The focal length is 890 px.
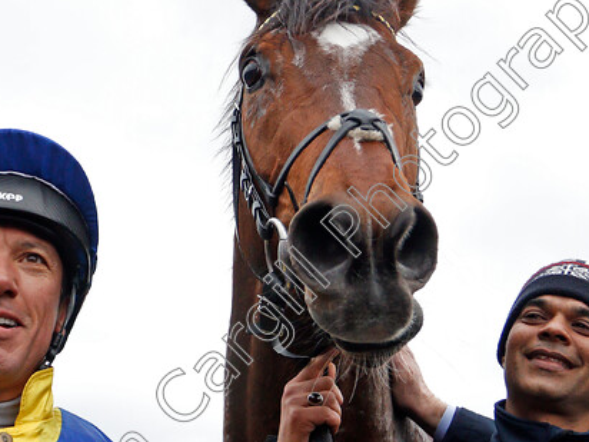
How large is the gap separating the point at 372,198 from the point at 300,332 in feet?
2.11

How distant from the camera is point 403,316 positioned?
7.51ft

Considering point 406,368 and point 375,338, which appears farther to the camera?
point 406,368

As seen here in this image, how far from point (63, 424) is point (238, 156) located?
4.34 ft

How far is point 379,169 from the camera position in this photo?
259 centimetres

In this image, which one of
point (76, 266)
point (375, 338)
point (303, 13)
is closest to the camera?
point (375, 338)

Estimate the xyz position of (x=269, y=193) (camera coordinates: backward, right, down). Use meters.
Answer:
(-2.98, -0.08, -0.09)

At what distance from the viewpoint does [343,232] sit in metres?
2.38

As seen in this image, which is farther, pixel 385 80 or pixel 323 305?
pixel 385 80

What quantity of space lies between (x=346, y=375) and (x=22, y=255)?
1156 mm

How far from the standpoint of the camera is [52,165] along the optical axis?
8.92ft

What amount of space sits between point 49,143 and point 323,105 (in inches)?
35.0

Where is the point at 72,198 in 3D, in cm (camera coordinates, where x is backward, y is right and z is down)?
(-277, -70, -7)

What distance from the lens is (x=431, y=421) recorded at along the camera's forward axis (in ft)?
10.8

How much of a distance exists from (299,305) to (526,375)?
0.68m

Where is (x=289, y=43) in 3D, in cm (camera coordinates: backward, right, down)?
(-324, -2, -63)

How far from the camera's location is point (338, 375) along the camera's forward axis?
9.88 feet

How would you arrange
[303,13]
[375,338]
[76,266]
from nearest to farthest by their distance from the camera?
[375,338], [76,266], [303,13]

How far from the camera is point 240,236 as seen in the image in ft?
11.1

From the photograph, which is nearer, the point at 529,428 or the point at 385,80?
the point at 529,428

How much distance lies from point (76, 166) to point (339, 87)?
2.94ft

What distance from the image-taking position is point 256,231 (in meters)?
3.23

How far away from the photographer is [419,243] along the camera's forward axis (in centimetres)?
244
